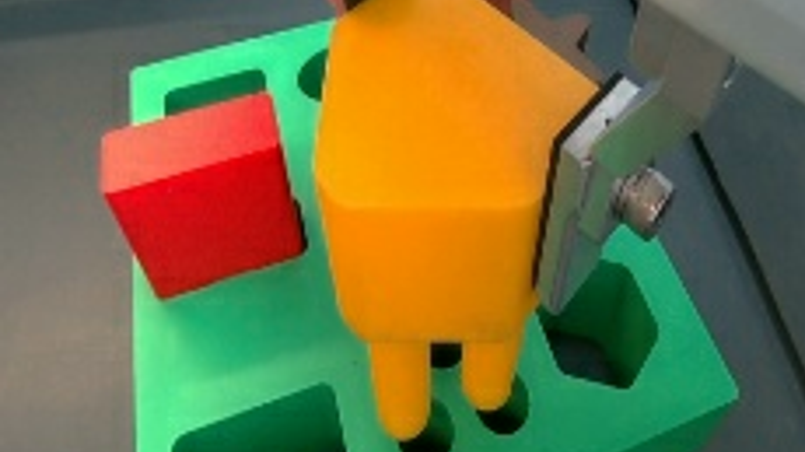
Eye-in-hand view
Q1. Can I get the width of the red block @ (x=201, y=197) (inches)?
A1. roughly 2.4 inches

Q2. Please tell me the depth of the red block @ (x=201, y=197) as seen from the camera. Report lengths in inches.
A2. roughly 8.0 inches

